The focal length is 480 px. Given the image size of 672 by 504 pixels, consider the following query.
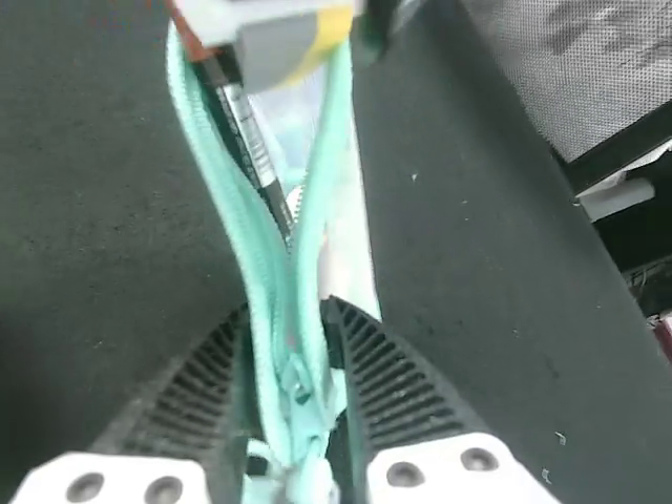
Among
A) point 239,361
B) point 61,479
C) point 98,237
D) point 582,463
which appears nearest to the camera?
point 61,479

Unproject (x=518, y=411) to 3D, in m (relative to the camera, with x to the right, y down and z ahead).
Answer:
(0.133, 0.118, 0.339)

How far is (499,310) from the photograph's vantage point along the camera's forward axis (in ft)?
1.225

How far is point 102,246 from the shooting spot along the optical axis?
10.42 inches

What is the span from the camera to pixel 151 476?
0.073 metres

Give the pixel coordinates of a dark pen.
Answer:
[247, 138]

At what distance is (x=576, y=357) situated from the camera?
38.7cm

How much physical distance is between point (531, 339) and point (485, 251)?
0.254 feet

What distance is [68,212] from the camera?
0.869ft

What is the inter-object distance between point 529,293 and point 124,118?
333 millimetres

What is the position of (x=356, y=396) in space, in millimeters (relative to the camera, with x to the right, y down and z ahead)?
(5, 30, 94)

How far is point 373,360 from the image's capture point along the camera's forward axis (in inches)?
4.08

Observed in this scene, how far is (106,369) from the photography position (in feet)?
0.790

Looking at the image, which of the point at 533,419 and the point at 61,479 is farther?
the point at 533,419

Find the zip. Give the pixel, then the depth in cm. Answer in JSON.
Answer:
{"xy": [299, 394], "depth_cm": 12.4}

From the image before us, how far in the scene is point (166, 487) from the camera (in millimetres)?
75

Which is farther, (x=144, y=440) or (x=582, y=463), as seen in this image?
(x=582, y=463)

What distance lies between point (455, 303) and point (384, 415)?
281 mm

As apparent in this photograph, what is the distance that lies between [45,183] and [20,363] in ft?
0.328
